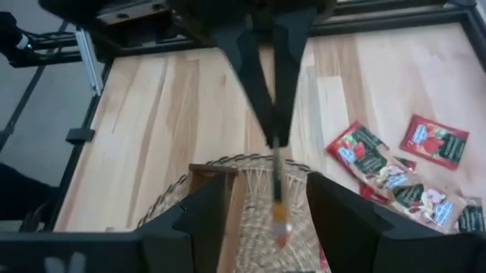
Q: Tell me whether the red tea sachet at (x=434, y=141) is left or right of the end effector.
A: Right
Q: What is the forward (approach-axis) distance from the jaw tips to the red tea sachet at (x=434, y=141) in centimeters?
A: 24.8 cm
